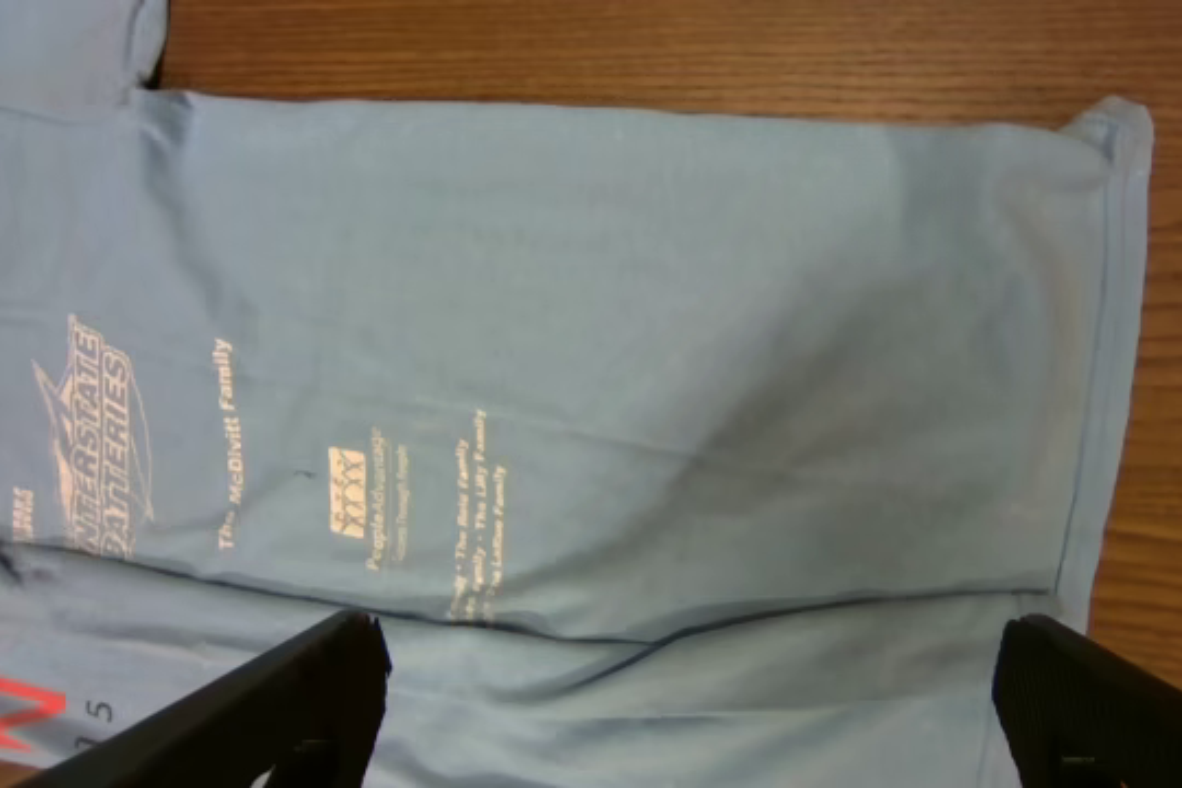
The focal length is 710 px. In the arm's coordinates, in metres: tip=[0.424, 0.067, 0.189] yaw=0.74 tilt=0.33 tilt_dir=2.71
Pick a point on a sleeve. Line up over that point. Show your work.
Sleeve: pixel (75, 44)
Going straight down, the gripper lands at: (756, 416)
Gap right in the image ≈ -0.306 m
Gap up in the image ≈ 0.159 m
Image right, in the arm's axes = (cos(yaw), sin(yaw)) = (cos(0.74), sin(0.74)) = (0.738, 0.674)
Image up, in the arm's axes = (-sin(yaw), cos(yaw)) = (-0.674, 0.738)
Move = gap right × image right + gap up × image up = -0.306 × (0.738, 0.674) + 0.159 × (-0.674, 0.738) = (-0.333, -0.089) m
Target = tip + move = (0.424, 0.067) + (-0.333, -0.089) = (0.091, -0.022) m
Length of the move = √((-0.333)² + (-0.089)²) = 0.345 m
Lined up before the move (within 0.02 m)? 0.345 ≥ 0.02, so no
